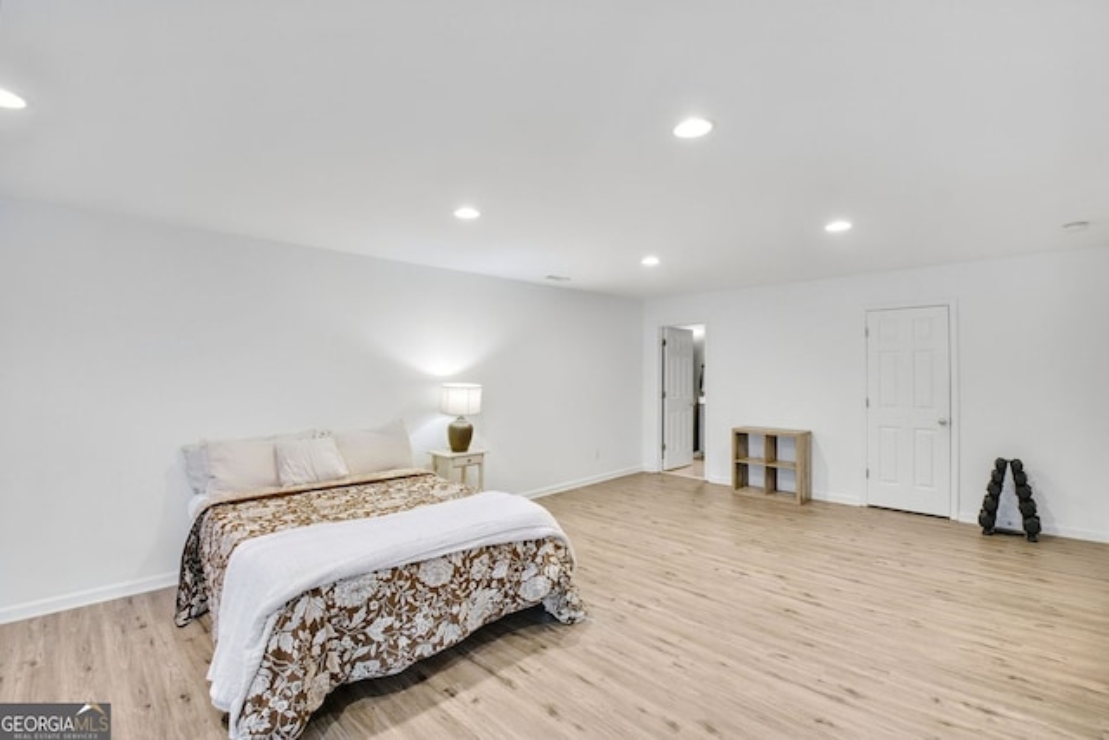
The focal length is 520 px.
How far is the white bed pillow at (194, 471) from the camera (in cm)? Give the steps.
Edges: (192, 443), (197, 494)
Physical size ≈ 33.6 cm
Size in pixels = √((197 − 192)² + (494 − 443)²) = 51 px
Distance = focal length × physical size / size in pixels = 520 × 33.6 / 51 = 342.6 cm
